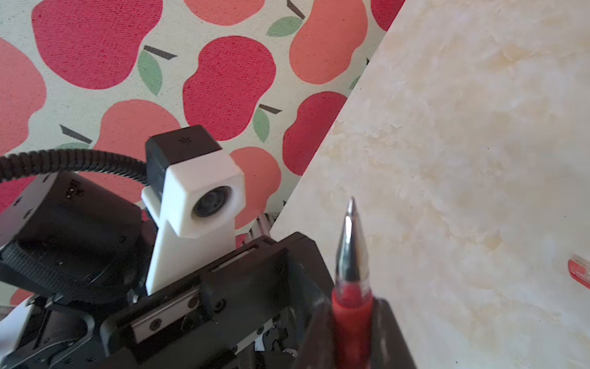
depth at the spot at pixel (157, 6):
52.3 cm.
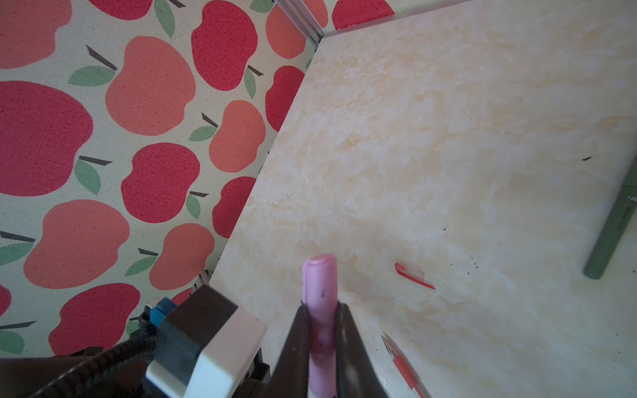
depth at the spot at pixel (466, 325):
23.8 cm.
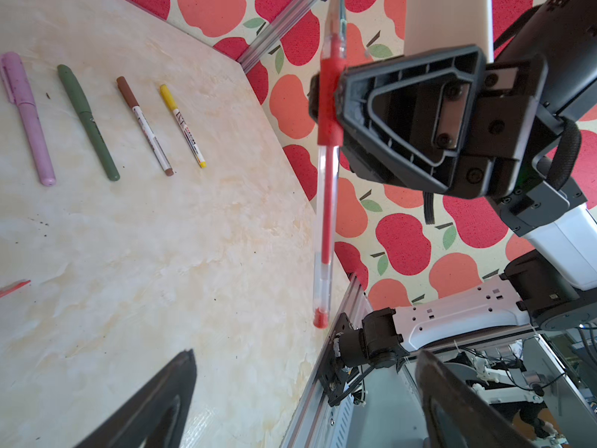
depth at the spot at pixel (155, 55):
45.3 cm.
